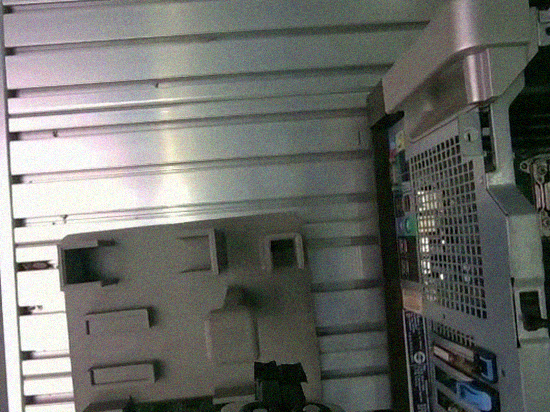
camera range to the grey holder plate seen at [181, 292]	14.0 in.
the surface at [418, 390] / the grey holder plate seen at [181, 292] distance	8.8 in.
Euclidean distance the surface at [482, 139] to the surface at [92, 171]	12.2 in.
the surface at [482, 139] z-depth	9.2 in.
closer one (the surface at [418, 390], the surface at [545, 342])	The surface at [545, 342].
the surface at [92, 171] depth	14.4 in.
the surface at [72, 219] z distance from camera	14.2 in.
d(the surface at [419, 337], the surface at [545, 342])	6.0 in.
